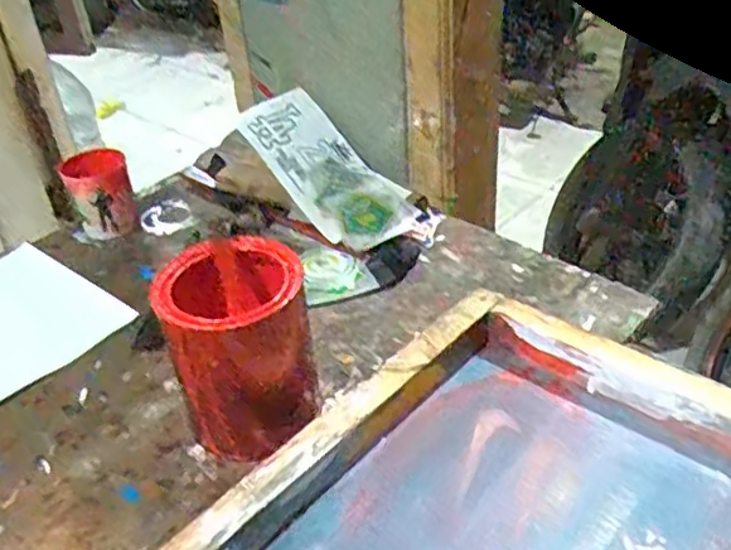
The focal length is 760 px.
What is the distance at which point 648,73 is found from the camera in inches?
62.33

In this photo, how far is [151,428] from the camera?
61.9cm

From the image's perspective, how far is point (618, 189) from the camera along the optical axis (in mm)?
1642

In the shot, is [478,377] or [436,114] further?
[436,114]

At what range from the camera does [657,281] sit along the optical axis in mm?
1529

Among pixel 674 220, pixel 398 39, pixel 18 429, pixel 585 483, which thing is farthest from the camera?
pixel 674 220

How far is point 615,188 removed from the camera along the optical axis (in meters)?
1.647

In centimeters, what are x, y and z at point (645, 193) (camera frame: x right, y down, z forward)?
(58.7, -17.0, 158.3)

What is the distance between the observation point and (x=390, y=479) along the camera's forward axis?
549 mm

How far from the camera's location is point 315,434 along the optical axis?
553 millimetres

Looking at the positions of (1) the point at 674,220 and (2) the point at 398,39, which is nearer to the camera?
(2) the point at 398,39

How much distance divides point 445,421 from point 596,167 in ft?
4.022

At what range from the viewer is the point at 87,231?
0.868 metres

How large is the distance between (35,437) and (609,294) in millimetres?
529

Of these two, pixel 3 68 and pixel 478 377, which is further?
pixel 3 68

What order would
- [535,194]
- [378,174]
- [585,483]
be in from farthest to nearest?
[535,194]
[378,174]
[585,483]

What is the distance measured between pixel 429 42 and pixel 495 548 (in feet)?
1.668

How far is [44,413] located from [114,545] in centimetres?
16.0

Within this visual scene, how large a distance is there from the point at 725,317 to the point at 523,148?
3.678 ft

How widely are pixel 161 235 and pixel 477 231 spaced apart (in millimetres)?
379

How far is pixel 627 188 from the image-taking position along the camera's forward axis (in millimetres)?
1625

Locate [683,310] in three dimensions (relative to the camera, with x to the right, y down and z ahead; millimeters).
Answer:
(624, 70, 1482)

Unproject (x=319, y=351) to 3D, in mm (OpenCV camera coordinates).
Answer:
(-42, 69, 687)
